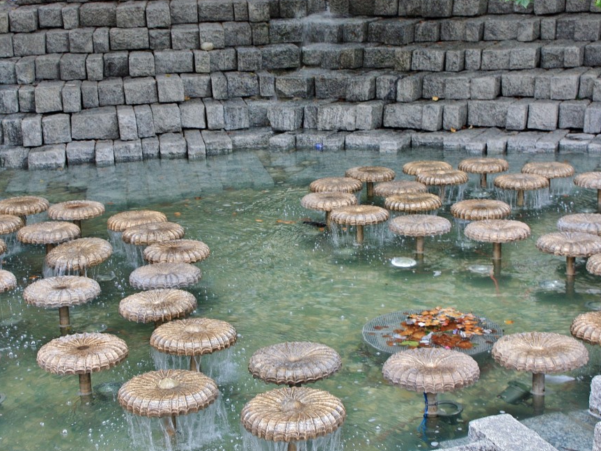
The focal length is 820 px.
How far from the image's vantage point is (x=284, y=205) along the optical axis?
9.85 metres

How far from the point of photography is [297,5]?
45.7 feet

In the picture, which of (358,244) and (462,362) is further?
(358,244)

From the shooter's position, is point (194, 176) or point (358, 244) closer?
point (358, 244)

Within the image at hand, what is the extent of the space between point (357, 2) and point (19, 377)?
976 cm

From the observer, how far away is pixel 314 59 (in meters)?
13.6

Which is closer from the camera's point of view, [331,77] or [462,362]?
[462,362]

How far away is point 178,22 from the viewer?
13.5m

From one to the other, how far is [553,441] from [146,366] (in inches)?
116

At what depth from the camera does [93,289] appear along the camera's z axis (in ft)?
22.2

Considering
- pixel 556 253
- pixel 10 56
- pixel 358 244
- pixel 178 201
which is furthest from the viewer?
pixel 10 56

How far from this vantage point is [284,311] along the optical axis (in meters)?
7.08

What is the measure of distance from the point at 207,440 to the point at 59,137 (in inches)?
320

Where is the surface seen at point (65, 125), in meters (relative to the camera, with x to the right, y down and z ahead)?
(-3.52, -1.51, 12.31)

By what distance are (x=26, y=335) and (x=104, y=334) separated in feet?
3.74

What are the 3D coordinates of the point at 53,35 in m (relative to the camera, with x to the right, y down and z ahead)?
(-3.94, -3.02, 13.04)

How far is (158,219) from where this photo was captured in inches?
334

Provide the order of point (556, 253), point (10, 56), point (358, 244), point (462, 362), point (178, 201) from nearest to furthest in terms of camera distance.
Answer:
point (462, 362) → point (556, 253) → point (358, 244) → point (178, 201) → point (10, 56)

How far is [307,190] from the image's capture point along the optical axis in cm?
1040

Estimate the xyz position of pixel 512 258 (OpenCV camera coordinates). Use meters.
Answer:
(2.05, 0.32, 8.01)

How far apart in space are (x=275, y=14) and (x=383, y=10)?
5.98 feet

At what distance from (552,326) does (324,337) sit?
5.98 feet

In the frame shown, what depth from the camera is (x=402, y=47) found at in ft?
44.2
